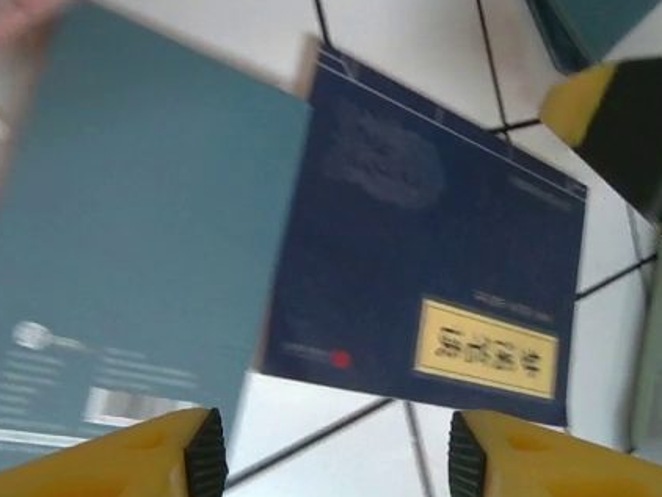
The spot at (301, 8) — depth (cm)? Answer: About 25cm.
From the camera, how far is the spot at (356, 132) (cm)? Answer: Its depth is about 25cm.
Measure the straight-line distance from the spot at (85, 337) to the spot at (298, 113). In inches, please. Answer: About 4in.
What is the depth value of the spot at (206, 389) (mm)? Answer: The spot at (206, 389) sits about 208mm away.
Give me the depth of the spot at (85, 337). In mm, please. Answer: The camera is 187mm from the spot at (85, 337).
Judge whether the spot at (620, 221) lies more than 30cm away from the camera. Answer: Yes.
